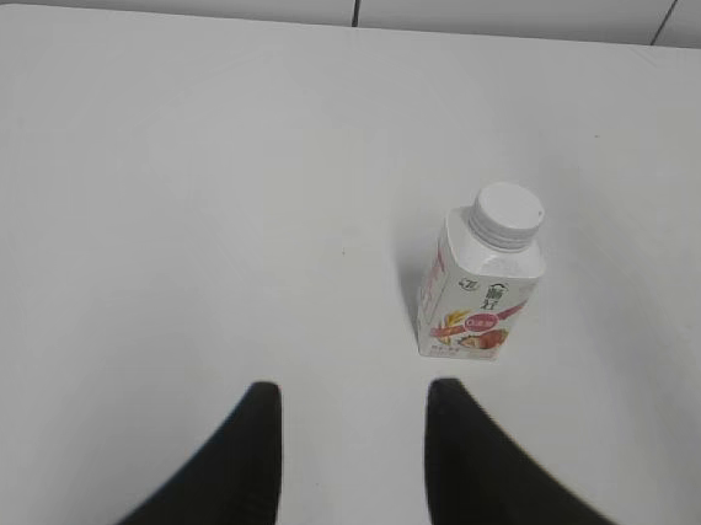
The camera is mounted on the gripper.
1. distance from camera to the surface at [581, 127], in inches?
The surface at [581, 127] sits about 23.7 in away.
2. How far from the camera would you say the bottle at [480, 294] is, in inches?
About 14.2 in from the camera.
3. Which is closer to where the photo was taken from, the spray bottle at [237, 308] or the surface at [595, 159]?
I can't tell, because I don't see any spray bottle.
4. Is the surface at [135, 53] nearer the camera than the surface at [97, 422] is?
no
